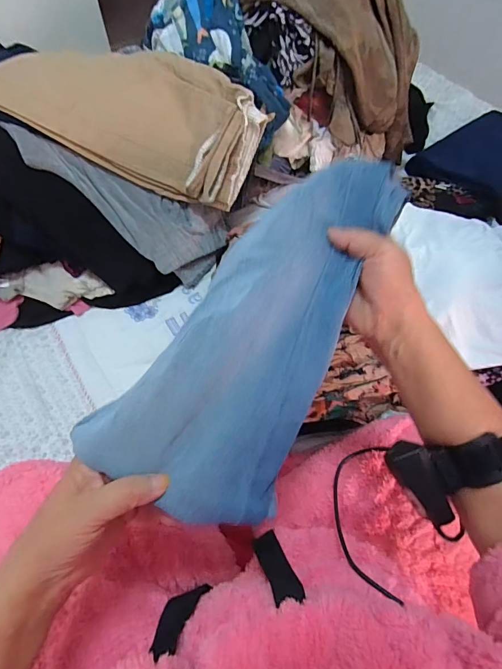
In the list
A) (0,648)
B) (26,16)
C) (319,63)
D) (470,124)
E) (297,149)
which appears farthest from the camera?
(26,16)

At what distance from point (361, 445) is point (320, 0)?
70.0 cm

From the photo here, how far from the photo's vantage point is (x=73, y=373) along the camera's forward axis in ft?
2.211

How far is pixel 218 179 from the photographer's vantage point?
2.324ft

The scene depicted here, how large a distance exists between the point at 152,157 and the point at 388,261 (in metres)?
0.545

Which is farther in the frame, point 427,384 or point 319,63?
point 319,63

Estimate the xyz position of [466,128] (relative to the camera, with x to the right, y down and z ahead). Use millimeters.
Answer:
(560, -533, 993)

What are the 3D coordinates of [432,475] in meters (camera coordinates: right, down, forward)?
(0.152, 0.119, 0.314)

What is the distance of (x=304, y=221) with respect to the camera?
0.358 m

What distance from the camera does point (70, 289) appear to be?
0.734 meters

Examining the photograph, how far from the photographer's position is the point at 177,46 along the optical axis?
753 mm

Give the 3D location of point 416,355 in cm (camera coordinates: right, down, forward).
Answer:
(13.8, 1.8, 31.4)

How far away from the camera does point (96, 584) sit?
382mm

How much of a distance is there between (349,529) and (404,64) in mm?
826

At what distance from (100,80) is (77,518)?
0.738 metres

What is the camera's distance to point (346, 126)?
28.19 inches

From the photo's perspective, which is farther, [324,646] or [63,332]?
[63,332]

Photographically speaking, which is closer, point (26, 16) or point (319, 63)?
point (319, 63)

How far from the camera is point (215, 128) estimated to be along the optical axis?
2.266ft

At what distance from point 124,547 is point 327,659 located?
0.267 m

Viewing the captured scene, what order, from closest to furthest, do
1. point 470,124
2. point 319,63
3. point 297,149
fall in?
point 319,63 → point 297,149 → point 470,124

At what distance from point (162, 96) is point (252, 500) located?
2.348ft

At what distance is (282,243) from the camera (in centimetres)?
34.2
